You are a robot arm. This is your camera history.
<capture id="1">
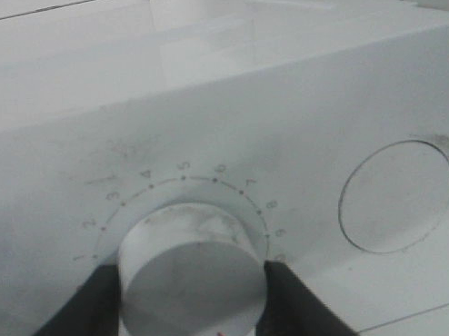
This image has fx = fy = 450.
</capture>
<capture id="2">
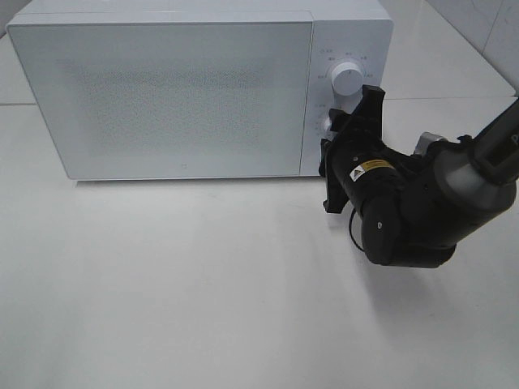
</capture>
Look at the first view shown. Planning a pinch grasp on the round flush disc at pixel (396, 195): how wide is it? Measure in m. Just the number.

0.036

